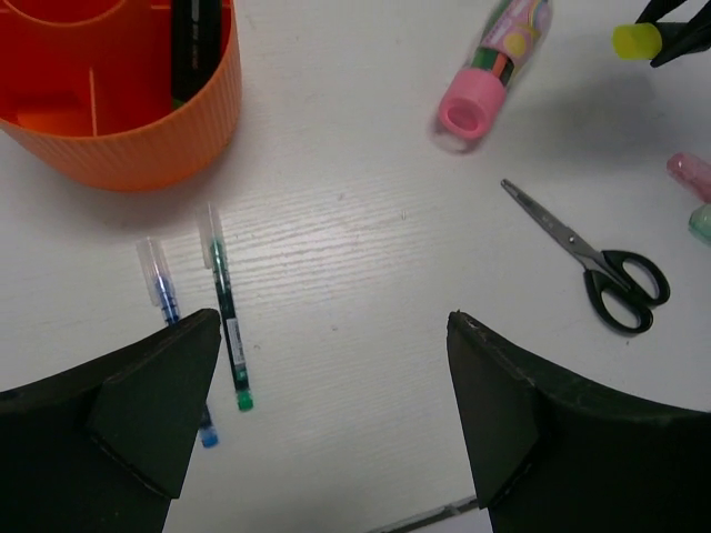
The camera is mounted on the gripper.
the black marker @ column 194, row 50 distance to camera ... 9.2 in
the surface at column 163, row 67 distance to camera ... 9.8 in
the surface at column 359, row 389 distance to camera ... 11.7 in
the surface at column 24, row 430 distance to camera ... 2.4 in
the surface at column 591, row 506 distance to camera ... 2.5 in
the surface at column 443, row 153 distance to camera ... 13.5 in
